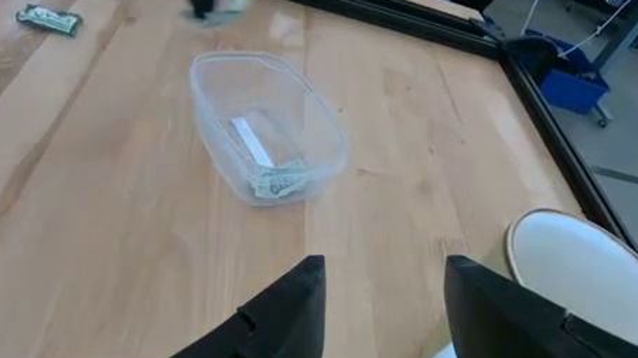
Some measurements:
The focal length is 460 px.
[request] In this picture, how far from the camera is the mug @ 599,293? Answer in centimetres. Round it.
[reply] 21 centimetres
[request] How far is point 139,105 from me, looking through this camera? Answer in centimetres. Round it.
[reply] 38 centimetres
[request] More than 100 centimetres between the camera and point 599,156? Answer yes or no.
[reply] yes
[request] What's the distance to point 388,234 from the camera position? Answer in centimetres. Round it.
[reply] 36 centimetres
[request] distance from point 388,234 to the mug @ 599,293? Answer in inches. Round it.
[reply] 7 inches
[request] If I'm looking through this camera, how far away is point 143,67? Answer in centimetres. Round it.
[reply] 42 centimetres
